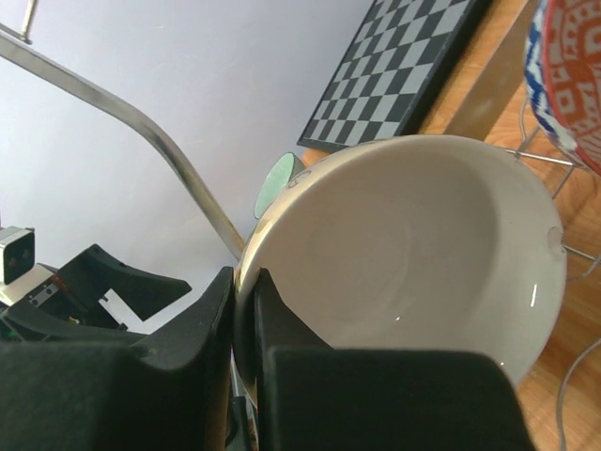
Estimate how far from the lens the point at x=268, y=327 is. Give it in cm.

about 8.8 centimeters

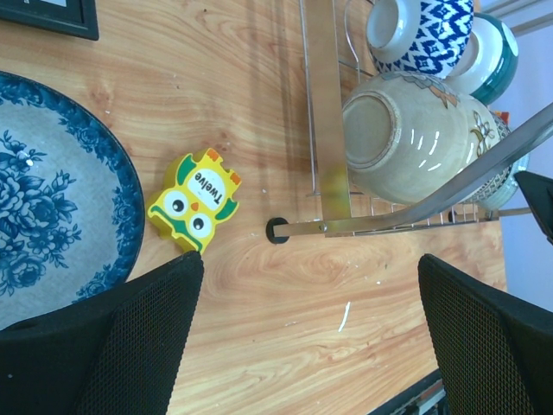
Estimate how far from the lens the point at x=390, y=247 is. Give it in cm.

about 45.5 centimeters

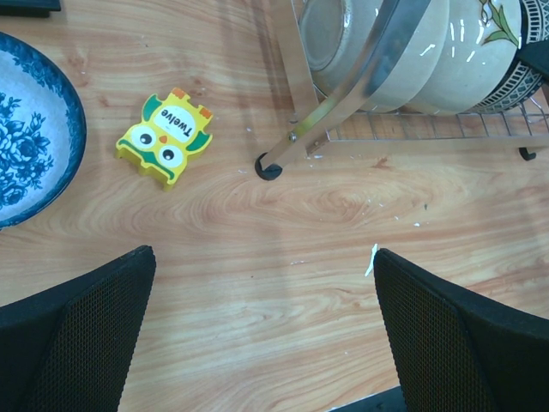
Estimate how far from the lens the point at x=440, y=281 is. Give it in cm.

about 10.8 centimeters

